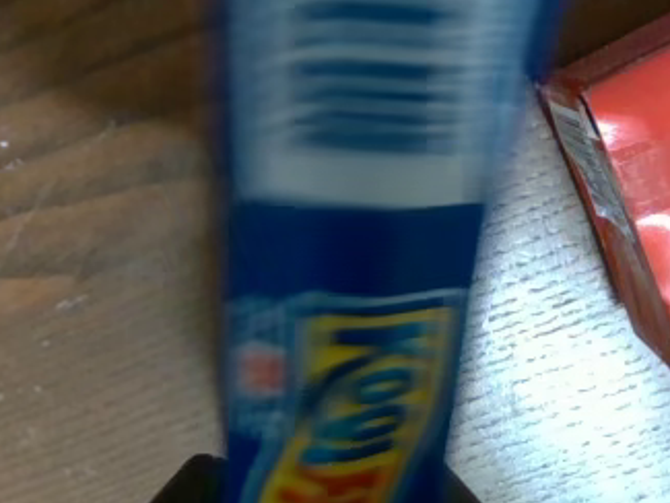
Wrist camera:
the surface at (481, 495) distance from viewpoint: 19.7 centimeters
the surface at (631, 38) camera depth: 14.1 centimeters
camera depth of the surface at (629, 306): 16.7 centimeters
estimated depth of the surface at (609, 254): 16.3 centimeters
